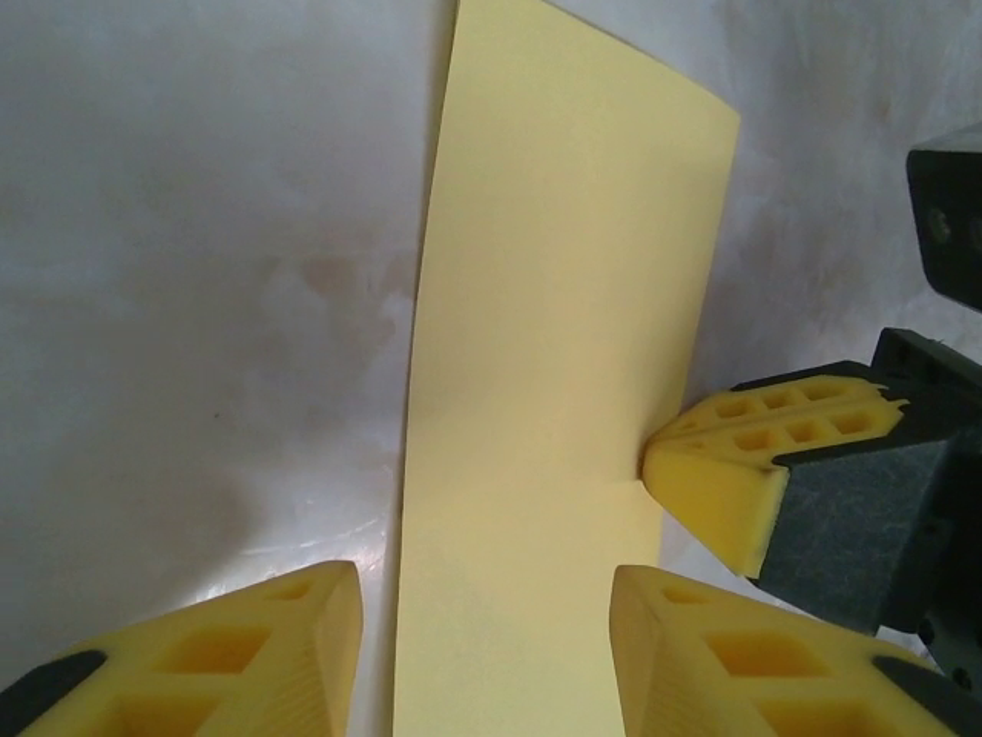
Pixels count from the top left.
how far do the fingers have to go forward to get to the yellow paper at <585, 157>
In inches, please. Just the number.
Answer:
3.2
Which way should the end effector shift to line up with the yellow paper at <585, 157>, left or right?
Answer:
right
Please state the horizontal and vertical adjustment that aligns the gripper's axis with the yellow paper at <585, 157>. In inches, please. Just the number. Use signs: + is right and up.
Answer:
(0.9, 2.2)
